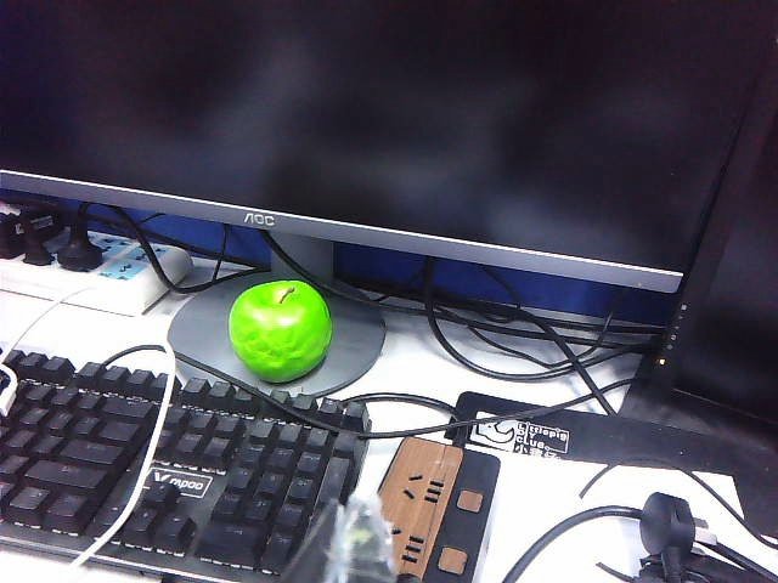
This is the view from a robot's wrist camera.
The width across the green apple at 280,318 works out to 7.7 cm.
